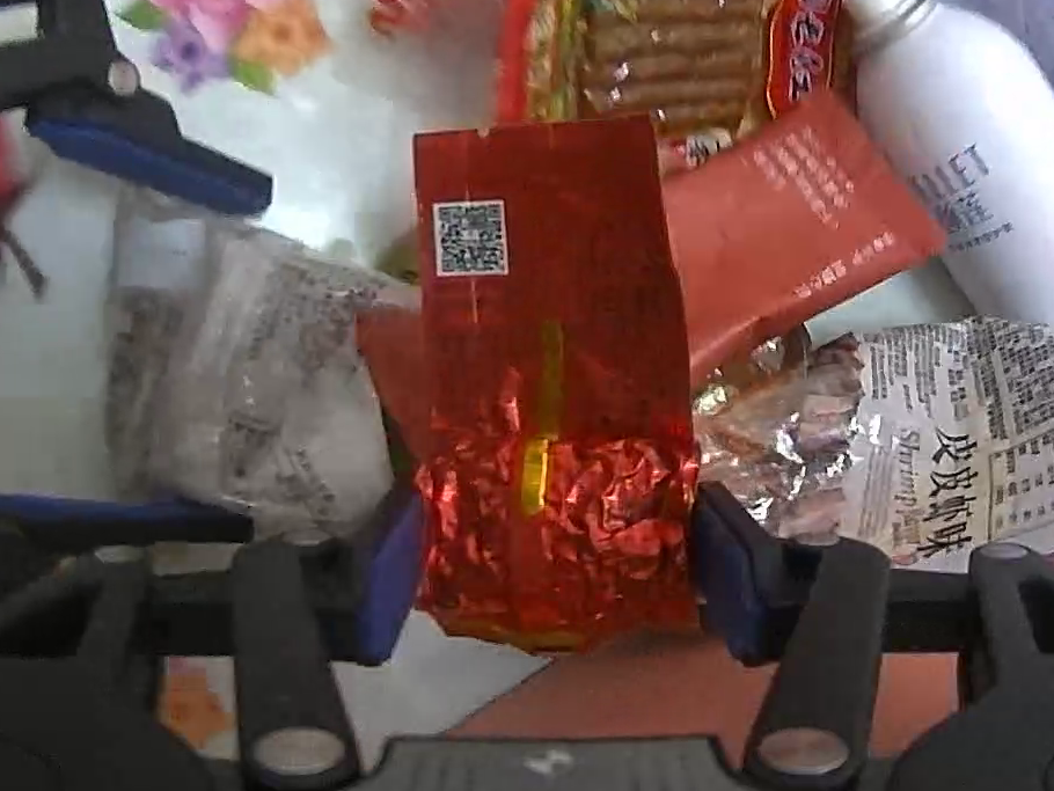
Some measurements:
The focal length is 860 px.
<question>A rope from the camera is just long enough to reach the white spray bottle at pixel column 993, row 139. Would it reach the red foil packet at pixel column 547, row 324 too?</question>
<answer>Yes</answer>
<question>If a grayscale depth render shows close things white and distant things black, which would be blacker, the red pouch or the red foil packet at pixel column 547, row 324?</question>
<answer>The red pouch</answer>
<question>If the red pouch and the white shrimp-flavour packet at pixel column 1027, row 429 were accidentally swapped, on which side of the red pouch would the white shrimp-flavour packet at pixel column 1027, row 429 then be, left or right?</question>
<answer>Left</answer>
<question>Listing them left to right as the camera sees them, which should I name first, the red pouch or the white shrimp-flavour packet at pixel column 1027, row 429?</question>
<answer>The red pouch</answer>
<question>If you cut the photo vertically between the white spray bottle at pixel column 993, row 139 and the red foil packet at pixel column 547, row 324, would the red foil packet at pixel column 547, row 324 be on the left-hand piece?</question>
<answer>Yes</answer>
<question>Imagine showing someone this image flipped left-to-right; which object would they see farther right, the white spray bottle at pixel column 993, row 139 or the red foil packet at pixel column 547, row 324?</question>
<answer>The red foil packet</answer>
